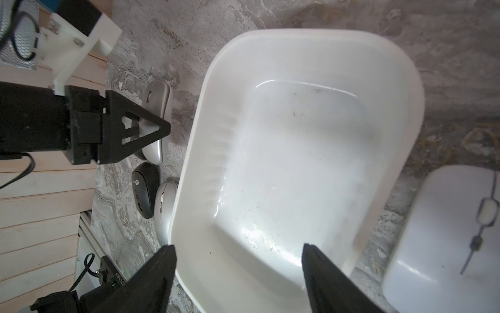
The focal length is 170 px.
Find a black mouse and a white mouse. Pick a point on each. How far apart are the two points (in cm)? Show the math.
Black mouse: pixel (144, 174), depth ~ 31.0 cm
White mouse: pixel (167, 190), depth ~ 28.2 cm
Gap in the image plane ~ 5.6 cm
Depth gap = 31.0 - 28.2 = 2.8 cm
Distance = sqrt(gap in the image plane**2 + depth gap**2) = sqrt(5.6**2 + 2.8**2) = 6.3 cm
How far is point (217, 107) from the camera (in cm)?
19.1
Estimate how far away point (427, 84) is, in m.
0.13
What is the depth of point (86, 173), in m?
0.54
